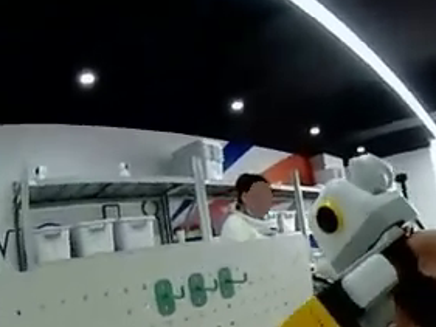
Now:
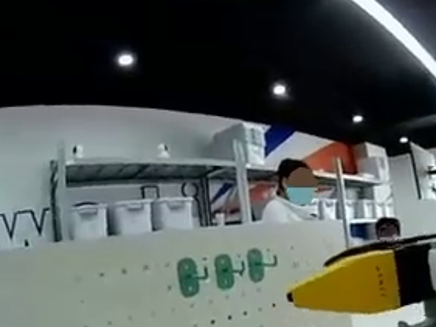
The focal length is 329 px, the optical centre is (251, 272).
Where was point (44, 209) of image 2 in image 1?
[7, 232]
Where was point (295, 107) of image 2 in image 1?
[253, 122]
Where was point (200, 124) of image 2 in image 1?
[160, 141]
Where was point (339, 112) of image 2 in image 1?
[296, 125]
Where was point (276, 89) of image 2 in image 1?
[235, 104]
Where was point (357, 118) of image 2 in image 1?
[314, 130]
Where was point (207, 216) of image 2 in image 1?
[167, 233]
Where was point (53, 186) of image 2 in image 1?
[16, 208]
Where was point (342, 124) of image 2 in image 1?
[299, 137]
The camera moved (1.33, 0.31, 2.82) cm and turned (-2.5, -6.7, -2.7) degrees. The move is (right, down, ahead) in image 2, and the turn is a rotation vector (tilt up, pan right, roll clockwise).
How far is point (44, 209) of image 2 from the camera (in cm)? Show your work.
In image 1: (7, 232)
Lens distortion: too large to triangulate
Depth by eye ≈ 224.0 cm
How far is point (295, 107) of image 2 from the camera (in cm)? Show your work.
In image 1: (253, 122)
Lens distortion: too large to triangulate
Depth by eye ≈ 381.9 cm
